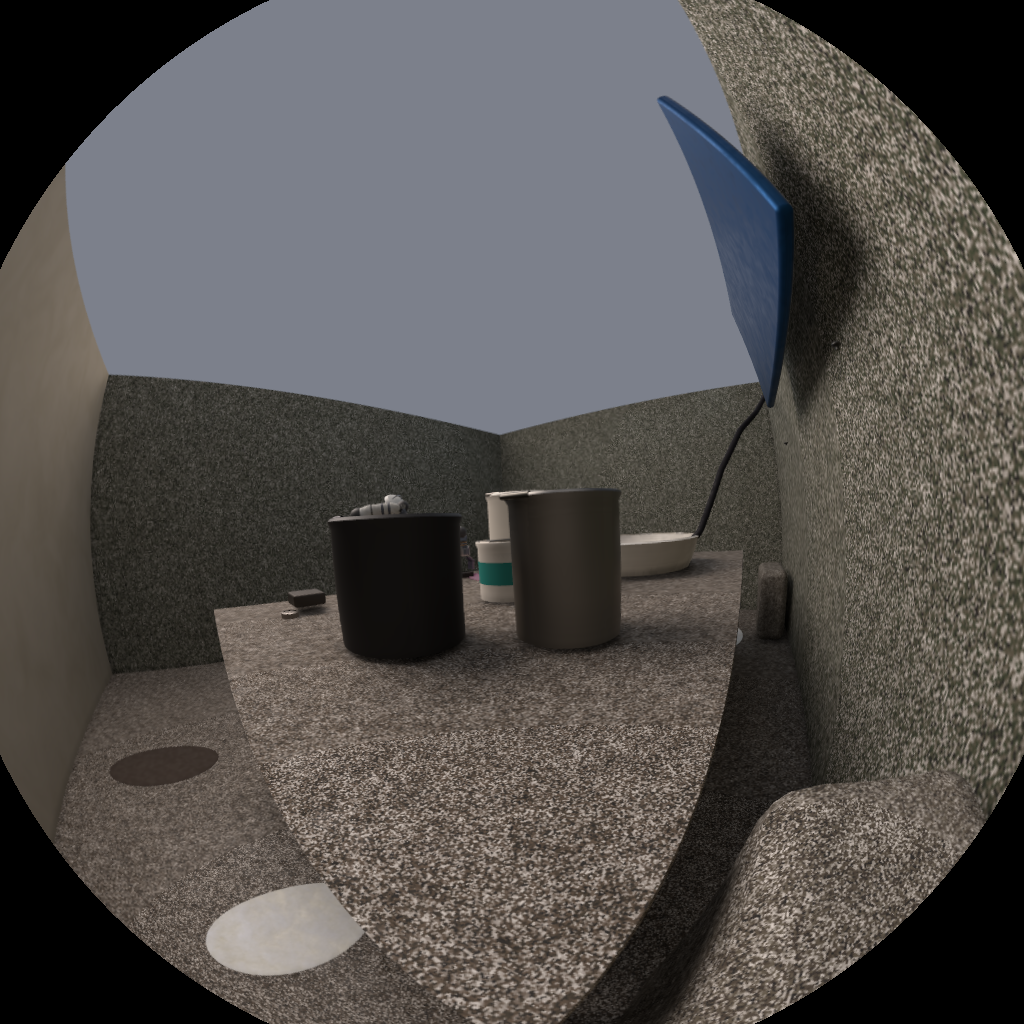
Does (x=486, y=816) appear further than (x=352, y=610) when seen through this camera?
No

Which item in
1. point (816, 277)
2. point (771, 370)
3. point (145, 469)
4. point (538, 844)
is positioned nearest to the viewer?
point (538, 844)

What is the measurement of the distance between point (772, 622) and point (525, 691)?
266.9cm

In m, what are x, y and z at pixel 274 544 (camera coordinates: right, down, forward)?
(-2.180, 0.298, 2.603)

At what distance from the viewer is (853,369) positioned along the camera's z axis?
1.896 ft

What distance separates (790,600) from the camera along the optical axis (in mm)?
2157

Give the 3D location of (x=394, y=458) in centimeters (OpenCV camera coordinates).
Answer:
(-134.8, -61.4, 373.2)

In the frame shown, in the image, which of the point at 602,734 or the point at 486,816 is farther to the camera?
the point at 602,734

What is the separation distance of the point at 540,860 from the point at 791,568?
10.125 feet

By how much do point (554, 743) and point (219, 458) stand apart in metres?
3.28

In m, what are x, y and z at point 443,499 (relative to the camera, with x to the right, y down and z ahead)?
(-0.871, -0.159, 4.282)

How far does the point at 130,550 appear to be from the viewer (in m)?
1.49

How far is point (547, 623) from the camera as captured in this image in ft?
2.55

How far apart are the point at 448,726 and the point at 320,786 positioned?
225mm

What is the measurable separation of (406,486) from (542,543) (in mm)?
3351

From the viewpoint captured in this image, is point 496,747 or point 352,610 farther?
point 352,610

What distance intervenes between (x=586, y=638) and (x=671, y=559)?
41.10 inches

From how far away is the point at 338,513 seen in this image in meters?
3.16

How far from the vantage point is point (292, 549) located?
2743 millimetres

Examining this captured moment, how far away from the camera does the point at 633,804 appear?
257mm

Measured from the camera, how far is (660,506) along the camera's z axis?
371.7 centimetres

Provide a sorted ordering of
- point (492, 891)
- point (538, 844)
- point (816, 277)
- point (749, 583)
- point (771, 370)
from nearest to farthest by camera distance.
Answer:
point (492, 891) → point (538, 844) → point (816, 277) → point (771, 370) → point (749, 583)

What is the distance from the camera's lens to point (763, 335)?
3.372ft
